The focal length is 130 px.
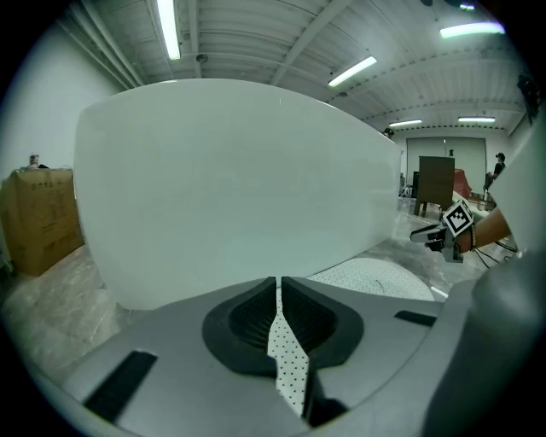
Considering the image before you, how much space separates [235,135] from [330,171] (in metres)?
0.286

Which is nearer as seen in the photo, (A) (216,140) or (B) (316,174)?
(A) (216,140)

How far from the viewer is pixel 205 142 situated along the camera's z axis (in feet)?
0.737

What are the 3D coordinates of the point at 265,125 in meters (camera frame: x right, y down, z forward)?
(-0.023, -0.209, 0.262)

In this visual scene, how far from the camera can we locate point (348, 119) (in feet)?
1.120

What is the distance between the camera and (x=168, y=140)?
194 millimetres

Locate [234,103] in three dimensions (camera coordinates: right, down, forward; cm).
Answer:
(-9.0, -24.3, 22.0)

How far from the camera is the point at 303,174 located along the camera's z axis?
0.331 meters

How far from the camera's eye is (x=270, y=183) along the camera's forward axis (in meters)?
0.307

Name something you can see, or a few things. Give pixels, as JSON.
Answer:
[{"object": "mat", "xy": [375, 277]}]

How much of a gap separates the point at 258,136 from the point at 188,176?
177 mm

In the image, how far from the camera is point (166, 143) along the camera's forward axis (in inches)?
7.65

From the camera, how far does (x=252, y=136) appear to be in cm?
25.8

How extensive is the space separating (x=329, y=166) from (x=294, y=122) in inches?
6.49

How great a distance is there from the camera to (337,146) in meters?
0.353

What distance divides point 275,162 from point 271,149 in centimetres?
3.1
